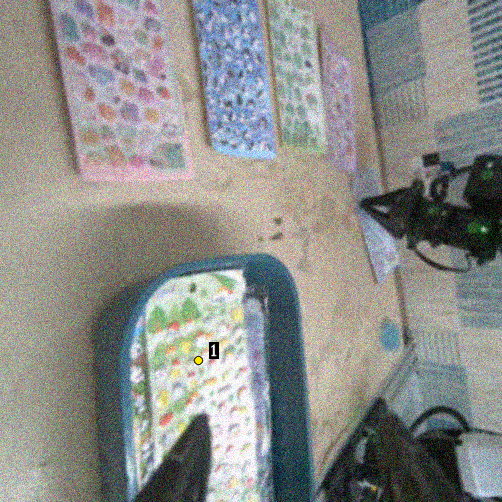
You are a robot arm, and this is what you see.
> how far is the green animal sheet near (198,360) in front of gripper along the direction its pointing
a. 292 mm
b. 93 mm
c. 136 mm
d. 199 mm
c
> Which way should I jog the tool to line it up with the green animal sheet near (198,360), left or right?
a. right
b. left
b
